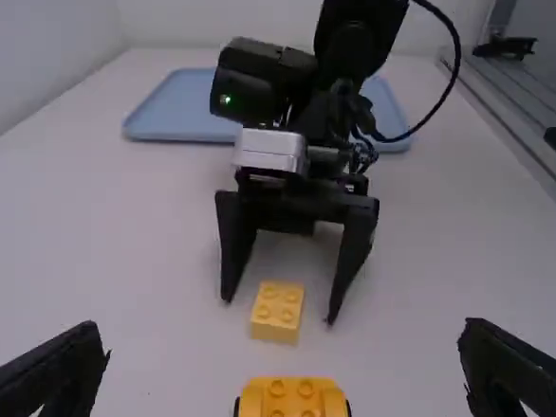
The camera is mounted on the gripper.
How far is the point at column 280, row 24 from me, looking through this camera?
0.797m
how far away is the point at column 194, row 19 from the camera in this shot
0.805m
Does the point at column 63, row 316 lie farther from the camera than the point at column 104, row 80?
No
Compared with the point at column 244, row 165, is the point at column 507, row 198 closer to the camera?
No
